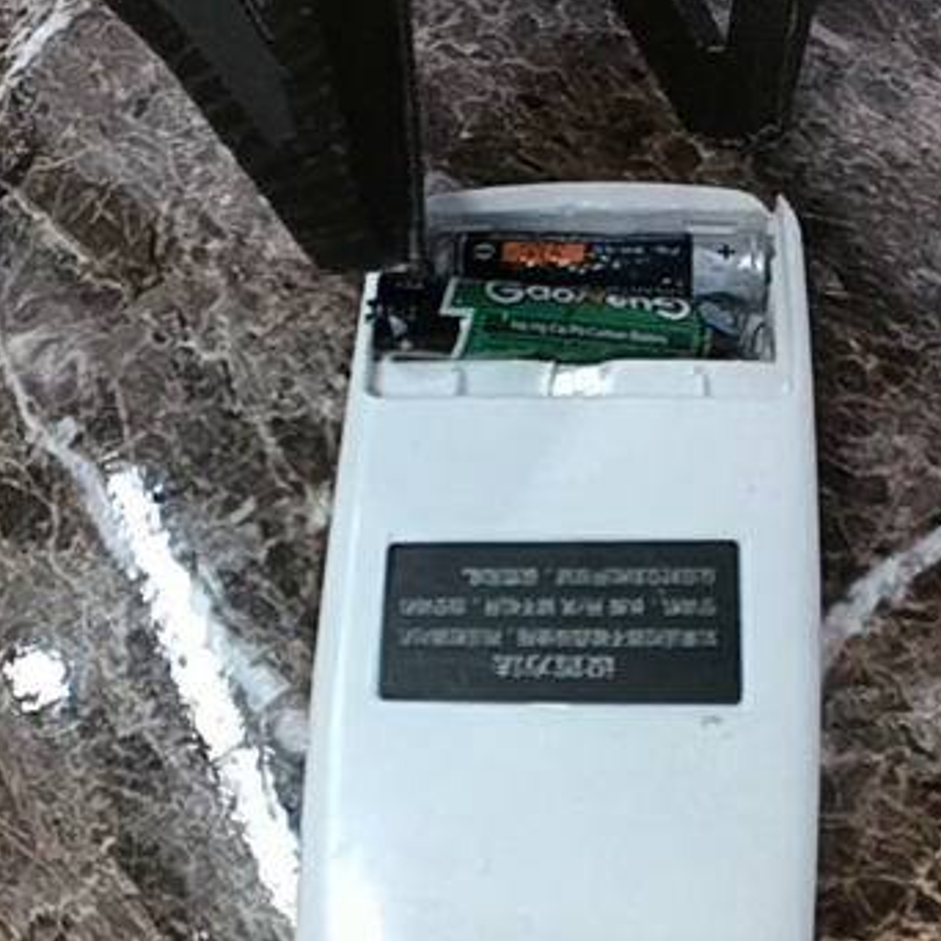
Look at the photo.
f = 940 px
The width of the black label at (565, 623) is 1.6 centimetres.
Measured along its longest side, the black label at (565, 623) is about 3.6 centimetres.
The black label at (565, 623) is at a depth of 9.5 centimetres.
